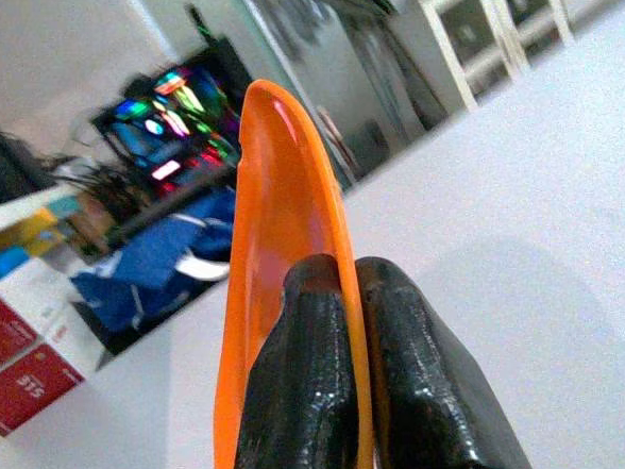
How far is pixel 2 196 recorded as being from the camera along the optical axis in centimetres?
87.8

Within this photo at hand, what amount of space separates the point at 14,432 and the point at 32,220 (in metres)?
0.406

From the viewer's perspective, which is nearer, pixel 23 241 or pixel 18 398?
pixel 18 398

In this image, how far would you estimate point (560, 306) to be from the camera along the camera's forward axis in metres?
0.291

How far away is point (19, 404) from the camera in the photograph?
0.671 meters

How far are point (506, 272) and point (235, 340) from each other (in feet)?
0.813

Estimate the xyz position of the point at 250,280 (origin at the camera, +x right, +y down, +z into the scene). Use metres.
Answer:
(-0.030, 0.022, 0.203)

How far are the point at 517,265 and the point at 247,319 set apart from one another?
25.2 centimetres

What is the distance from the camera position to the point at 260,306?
0.193 metres

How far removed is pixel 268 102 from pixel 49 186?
1.104 metres

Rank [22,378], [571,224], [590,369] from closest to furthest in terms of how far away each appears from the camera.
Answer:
[590,369], [571,224], [22,378]

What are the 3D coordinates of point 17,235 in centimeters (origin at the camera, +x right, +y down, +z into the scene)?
(-57.2, 0.2, 82.2)

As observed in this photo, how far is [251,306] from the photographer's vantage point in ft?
0.658

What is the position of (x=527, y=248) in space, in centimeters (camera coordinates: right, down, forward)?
(18.5, 1.2, 36.6)

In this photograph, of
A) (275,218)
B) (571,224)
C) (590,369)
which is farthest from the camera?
(571,224)

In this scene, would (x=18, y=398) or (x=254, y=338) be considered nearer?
(x=254, y=338)

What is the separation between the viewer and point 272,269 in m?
0.185

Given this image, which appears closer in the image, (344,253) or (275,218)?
(344,253)

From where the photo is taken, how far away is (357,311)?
71 mm

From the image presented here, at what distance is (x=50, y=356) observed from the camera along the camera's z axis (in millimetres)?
711

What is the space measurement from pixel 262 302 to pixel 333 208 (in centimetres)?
11.3

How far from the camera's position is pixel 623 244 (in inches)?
12.27

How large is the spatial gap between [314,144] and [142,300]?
2.502 feet
